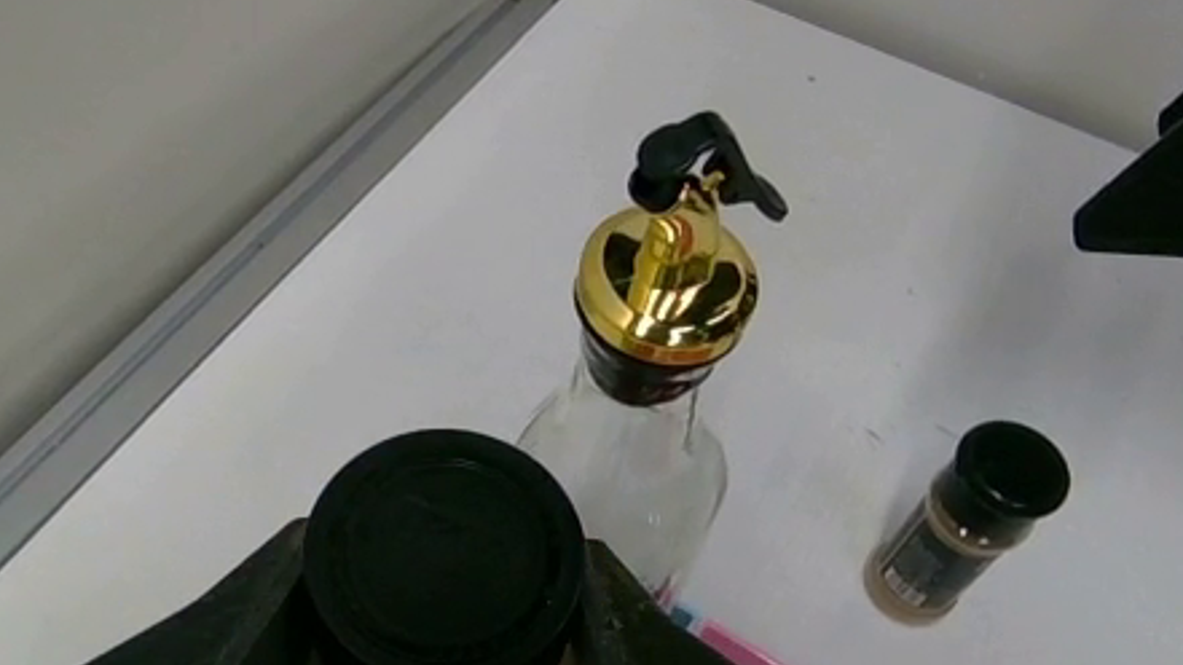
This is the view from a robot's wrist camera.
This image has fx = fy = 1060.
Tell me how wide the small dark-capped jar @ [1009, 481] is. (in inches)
1.4 inches.

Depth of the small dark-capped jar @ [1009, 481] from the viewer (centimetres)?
37.9 centimetres.

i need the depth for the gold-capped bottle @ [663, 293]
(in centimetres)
19.7 centimetres.

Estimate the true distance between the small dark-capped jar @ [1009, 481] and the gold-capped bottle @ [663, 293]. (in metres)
0.243 metres.

